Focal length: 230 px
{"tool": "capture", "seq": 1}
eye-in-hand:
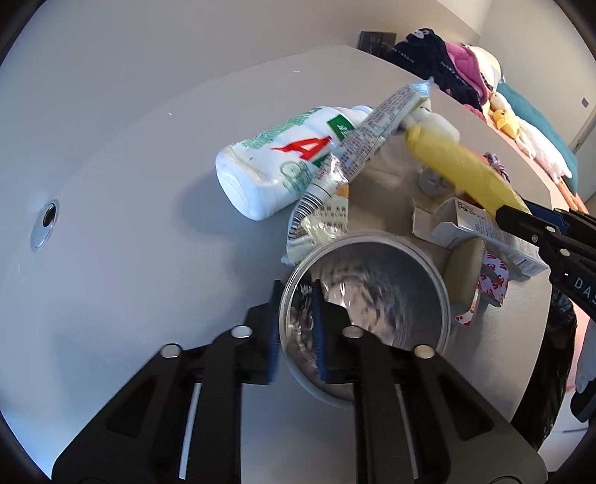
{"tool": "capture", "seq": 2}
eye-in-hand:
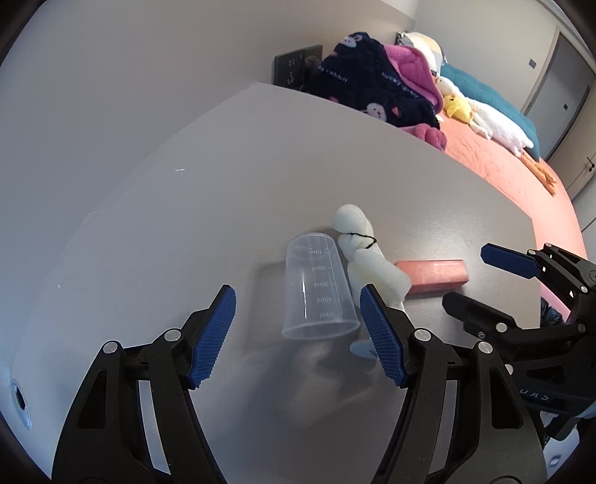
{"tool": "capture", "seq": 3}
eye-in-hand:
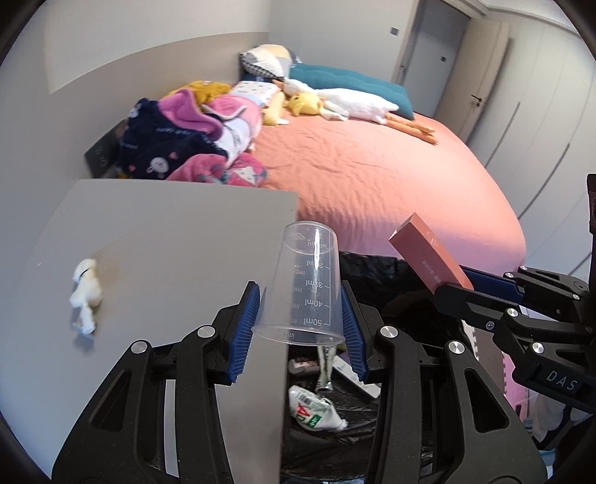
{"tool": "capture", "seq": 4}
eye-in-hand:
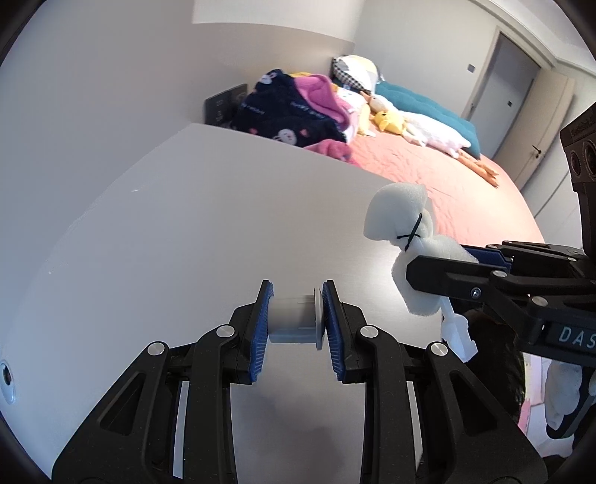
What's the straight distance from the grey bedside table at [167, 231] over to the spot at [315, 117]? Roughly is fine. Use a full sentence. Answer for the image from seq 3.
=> A string stretched from the grey bedside table at [167, 231] to the spot at [315, 117] would measure 1197 millimetres.
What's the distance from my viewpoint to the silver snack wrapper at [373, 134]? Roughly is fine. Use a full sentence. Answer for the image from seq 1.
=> The silver snack wrapper at [373, 134] sits 111 millimetres from the camera.
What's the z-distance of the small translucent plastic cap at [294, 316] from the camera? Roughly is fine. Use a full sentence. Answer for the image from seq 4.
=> Seen from the camera, the small translucent plastic cap at [294, 316] lies at a depth of 99 millimetres.
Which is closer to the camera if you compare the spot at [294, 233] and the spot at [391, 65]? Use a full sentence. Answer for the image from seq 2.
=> Of the spot at [294, 233] and the spot at [391, 65], nearest the camera position is the spot at [294, 233].
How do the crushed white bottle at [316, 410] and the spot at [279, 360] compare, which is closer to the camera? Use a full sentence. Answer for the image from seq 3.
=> Comparing how far the crushed white bottle at [316, 410] and the spot at [279, 360] are from the camera, the nearer is the spot at [279, 360].
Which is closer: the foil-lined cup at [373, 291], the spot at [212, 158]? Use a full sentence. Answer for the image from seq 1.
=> The nearer to the camera, of the foil-lined cup at [373, 291] and the spot at [212, 158], is the foil-lined cup at [373, 291].
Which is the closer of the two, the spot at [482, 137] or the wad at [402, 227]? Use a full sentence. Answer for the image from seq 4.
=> Between the spot at [482, 137] and the wad at [402, 227], the one more in the foreground is the wad at [402, 227].
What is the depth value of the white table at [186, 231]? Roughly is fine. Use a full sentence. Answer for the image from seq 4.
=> Relative to the camera, the white table at [186, 231] sits at a depth of 236 millimetres.
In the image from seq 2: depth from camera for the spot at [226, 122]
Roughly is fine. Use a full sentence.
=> From where the picture was taken, the spot at [226, 122] is about 241 millimetres away.
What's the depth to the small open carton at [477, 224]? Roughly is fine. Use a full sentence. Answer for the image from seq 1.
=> The small open carton at [477, 224] lies at roughly 126 millimetres from the camera.
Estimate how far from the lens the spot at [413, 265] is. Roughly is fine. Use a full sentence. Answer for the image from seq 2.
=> From the lens, the spot at [413, 265] is about 145 millimetres away.
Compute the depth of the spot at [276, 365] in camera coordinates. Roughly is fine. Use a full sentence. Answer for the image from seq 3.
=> The z-distance from the camera to the spot at [276, 365] is 200 millimetres.
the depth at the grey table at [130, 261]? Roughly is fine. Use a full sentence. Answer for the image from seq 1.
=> The range from the camera to the grey table at [130, 261] is 128 millimetres.
